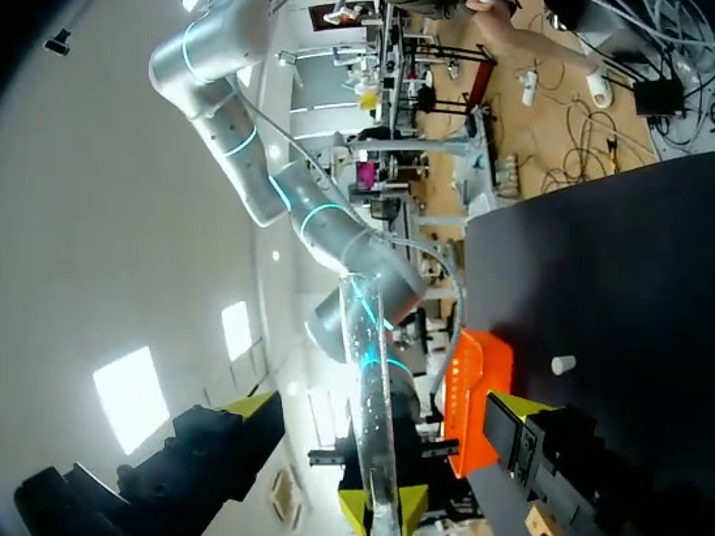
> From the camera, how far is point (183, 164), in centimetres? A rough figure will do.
It's about 211 cm away.
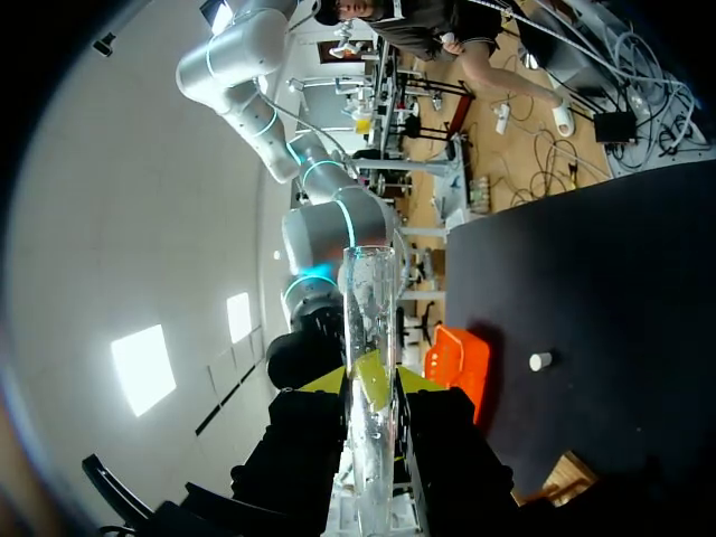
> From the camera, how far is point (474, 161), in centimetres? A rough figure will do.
It's about 172 cm away.
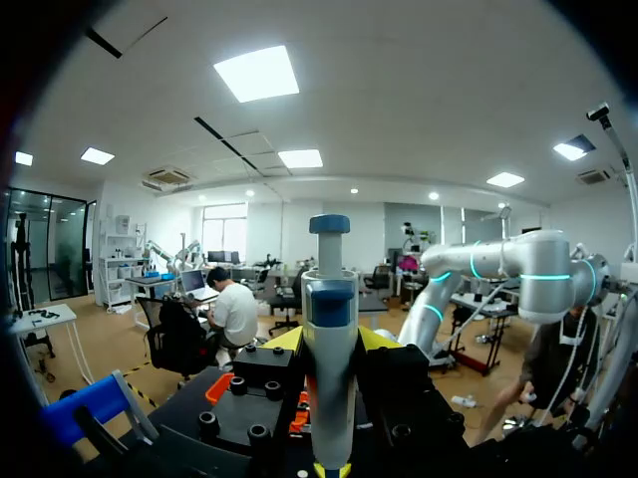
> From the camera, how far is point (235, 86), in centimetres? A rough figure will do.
It's about 124 cm away.
